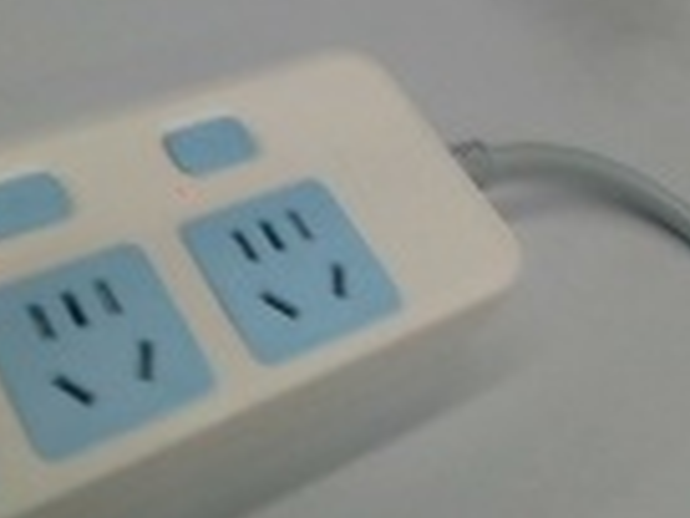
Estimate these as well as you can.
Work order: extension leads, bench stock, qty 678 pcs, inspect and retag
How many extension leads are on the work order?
678 pcs
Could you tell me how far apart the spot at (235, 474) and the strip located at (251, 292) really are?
3.7 cm
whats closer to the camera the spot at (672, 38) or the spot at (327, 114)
the spot at (327, 114)
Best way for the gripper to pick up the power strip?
By the casing, not the cord
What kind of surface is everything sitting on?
A plain grey surface
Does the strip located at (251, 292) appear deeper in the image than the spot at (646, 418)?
no
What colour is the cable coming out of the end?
The cable is grey.
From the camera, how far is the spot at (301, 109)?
24.1 cm
